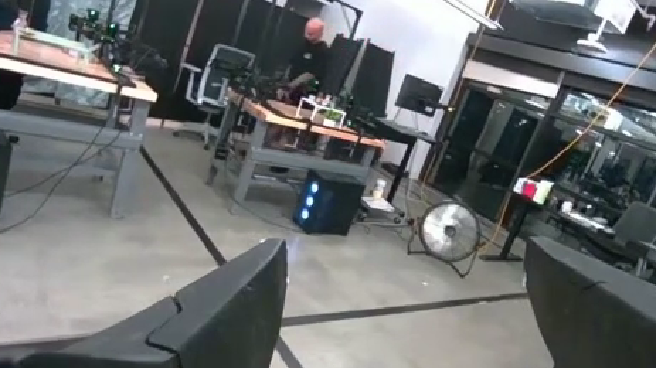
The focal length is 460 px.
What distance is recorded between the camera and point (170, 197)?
3650mm

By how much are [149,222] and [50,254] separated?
2.390ft

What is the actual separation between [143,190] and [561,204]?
387.0 centimetres

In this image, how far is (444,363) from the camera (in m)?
2.65

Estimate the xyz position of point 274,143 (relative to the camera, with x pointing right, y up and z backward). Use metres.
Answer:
(-0.443, 0.339, -3.905)

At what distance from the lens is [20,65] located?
7.205ft

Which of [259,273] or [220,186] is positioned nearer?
[259,273]

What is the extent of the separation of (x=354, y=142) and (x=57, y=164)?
2285 millimetres

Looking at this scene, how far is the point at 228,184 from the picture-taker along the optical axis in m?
4.33

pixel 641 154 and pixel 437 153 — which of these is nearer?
pixel 641 154

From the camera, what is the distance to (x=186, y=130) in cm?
509.0

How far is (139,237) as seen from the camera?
9.490 ft

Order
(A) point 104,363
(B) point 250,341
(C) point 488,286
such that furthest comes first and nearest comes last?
(C) point 488,286 > (B) point 250,341 > (A) point 104,363

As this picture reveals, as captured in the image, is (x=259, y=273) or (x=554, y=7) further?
(x=554, y=7)

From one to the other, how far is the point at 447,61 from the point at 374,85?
1480mm

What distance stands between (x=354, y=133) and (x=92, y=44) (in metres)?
1.97

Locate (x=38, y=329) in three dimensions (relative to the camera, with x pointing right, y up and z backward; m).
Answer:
(-1.154, -0.583, -1.928)

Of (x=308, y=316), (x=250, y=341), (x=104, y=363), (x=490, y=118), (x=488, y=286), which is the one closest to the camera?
(x=104, y=363)

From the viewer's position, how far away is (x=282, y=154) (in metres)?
3.82

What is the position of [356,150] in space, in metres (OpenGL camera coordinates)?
(0.265, 0.303, -4.176)

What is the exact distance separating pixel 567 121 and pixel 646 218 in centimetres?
138.5

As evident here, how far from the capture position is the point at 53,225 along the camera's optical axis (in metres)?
2.70

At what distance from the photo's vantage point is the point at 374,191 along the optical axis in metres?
5.02
